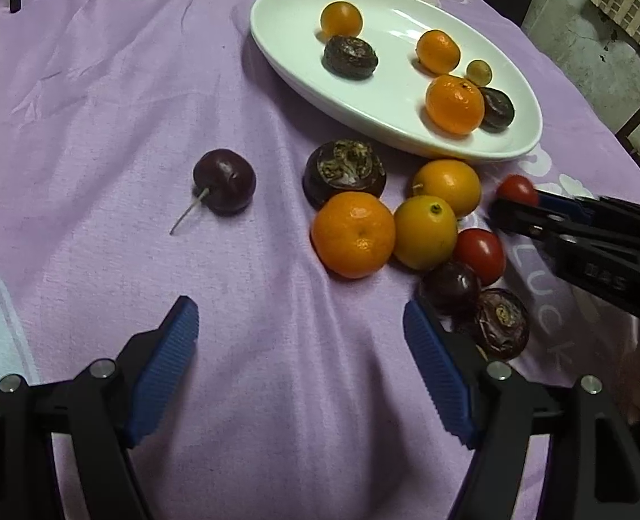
- Which would the camera see as farther away: the spot at <475, 383> or the spot at <331, 129>?
- the spot at <331, 129>
- How far into the scene is the spot at <369, 440>, counting from the camera?
- roughly 132 mm
- Does the spot at <275, 287> appear deeper in the image than the spot at <490, 121>? Write 1 for yes and 0 for no.
- 0
- Depth reading at the dark cherry at pixel <224, 180>?
- roughly 152 mm
- Which sits in front relative to the camera, the purple cloth at pixel <84, 88> or the spot at <527, 411>?
- the spot at <527, 411>
